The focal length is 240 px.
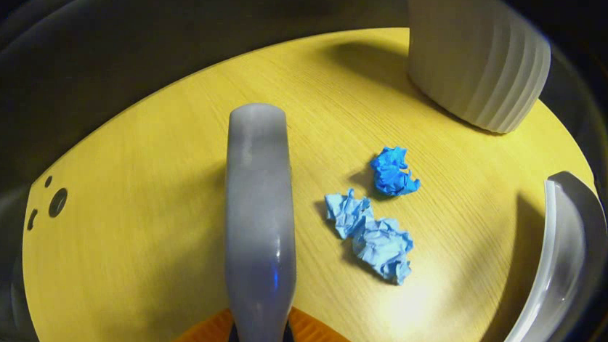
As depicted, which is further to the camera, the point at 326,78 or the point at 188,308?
the point at 326,78

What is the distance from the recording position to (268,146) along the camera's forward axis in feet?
0.415

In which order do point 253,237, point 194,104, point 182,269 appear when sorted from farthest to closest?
point 194,104, point 182,269, point 253,237

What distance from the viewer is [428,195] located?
18.5 cm

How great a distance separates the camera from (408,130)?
228 millimetres

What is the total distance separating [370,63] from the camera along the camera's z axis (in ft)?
1.020

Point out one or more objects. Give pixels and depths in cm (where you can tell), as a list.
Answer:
- white ribbed garbage bin [474, 46]
- yellow wooden desktop [147, 242]: 15.6 cm
- broom [258, 228]: 10.0 cm
- dustpan [554, 272]
- pale blue crumpled paper [373, 237]: 15.5 cm
- darker blue crumpled paper [394, 171]: 18.7 cm

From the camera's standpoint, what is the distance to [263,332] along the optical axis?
7.9 centimetres

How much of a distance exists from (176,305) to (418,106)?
341 millimetres

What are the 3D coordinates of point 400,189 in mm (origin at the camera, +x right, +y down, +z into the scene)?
(79, 15, 178)

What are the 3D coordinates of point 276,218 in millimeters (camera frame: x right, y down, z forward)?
(-13, 25, 105)

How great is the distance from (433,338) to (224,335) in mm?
157

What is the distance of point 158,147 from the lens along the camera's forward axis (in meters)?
0.211

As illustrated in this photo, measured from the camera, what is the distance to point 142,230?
162 millimetres

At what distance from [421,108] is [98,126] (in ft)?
1.450

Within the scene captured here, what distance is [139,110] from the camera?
0.250 metres

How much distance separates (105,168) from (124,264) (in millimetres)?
140

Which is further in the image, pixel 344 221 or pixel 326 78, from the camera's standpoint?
pixel 326 78
